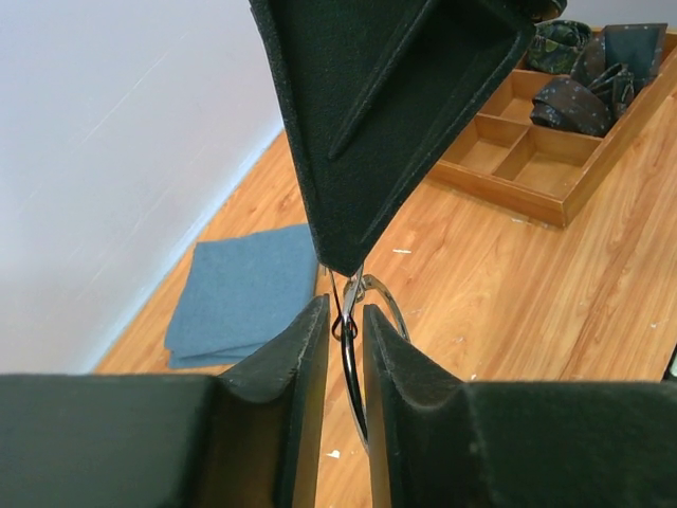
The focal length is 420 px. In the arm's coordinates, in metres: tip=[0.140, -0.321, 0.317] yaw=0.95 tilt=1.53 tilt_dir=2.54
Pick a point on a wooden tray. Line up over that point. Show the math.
Wooden tray: at (532, 169)
Where the gripper would land: (498, 468)
Gap right in the picture ~ 0.108 m
Gap up in the picture ~ 0.325 m
Picture right, in the arm's axes = (cos(yaw), sin(yaw)) = (cos(0.95), sin(0.95)) = (0.582, 0.813)
Picture up, in the arm's axes = (-sin(yaw), cos(yaw)) = (-0.813, 0.582)
Move = gap right * picture right + gap up * picture up = 0.108 * (0.582, 0.813) + 0.325 * (-0.813, 0.582) = (-0.201, 0.277) m
New position = tip + move = (0.140, -0.321) + (-0.201, 0.277) = (-0.061, -0.044) m
Distance to move = sqrt((-0.201)**2 + 0.277**2) = 0.342 m
Lined up already (within 0.02 m)? 0.342 >= 0.02, so no
